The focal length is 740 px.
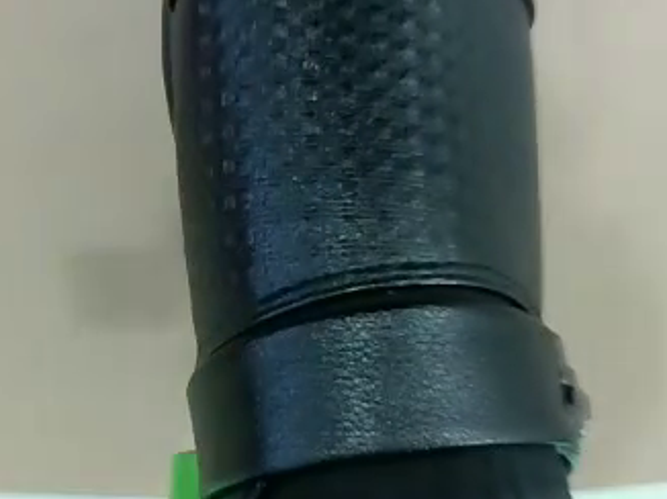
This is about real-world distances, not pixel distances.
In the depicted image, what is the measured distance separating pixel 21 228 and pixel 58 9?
0.073m

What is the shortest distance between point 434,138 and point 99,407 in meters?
0.194

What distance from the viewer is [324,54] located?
108 mm

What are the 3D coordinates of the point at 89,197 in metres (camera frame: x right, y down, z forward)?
(-0.078, -0.017, 0.230)

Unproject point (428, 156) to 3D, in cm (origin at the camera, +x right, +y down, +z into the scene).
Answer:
(1.4, -1.3, 10.7)

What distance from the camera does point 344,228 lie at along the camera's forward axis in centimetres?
10.3

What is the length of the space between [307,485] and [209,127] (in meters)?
0.056

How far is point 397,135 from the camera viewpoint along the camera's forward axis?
4.20 inches

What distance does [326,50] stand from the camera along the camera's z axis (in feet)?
0.355

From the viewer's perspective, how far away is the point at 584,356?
0.278 metres

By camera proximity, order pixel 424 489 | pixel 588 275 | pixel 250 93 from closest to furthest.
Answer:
pixel 424 489
pixel 250 93
pixel 588 275

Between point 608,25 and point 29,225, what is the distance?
0.206 meters

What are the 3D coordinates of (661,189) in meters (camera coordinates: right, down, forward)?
(0.123, -0.023, 0.258)

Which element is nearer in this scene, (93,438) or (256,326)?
(256,326)

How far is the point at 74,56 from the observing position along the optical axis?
0.214m

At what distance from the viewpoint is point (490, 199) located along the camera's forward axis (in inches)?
4.34

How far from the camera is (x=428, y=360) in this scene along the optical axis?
9.6 cm

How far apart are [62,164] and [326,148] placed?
147mm

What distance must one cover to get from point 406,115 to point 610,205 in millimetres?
175

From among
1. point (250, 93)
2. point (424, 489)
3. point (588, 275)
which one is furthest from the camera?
point (588, 275)

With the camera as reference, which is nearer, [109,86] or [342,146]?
[342,146]

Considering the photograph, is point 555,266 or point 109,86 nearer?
point 109,86

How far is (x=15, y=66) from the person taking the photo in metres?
0.212
